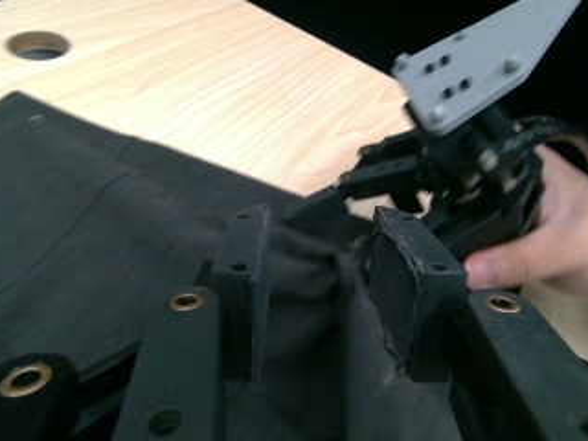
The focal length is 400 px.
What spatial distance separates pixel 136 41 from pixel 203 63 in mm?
70

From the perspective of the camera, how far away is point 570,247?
0.670 ft

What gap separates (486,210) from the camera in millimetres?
194

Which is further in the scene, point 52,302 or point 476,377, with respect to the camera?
point 52,302

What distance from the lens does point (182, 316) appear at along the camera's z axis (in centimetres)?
6.7

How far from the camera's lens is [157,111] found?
329 mm

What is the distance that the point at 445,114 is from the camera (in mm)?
173

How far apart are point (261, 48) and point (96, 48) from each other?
0.537ft

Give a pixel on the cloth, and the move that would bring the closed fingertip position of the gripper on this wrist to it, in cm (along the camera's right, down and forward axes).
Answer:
(37, 239), offset (-15.9, 0.4, 11.7)

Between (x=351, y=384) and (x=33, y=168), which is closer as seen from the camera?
(x=351, y=384)

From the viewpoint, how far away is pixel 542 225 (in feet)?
0.682

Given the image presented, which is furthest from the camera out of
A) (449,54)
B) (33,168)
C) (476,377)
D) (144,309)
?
(33,168)

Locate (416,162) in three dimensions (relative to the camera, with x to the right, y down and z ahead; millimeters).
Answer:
(71, -34, 235)

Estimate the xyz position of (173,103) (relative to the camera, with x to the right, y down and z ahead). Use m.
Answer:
(-0.103, -0.100, 0.339)

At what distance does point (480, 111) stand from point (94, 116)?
0.901ft

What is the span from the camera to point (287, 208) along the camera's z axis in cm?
28.6

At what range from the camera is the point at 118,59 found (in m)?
0.362

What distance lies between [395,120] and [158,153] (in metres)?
0.232
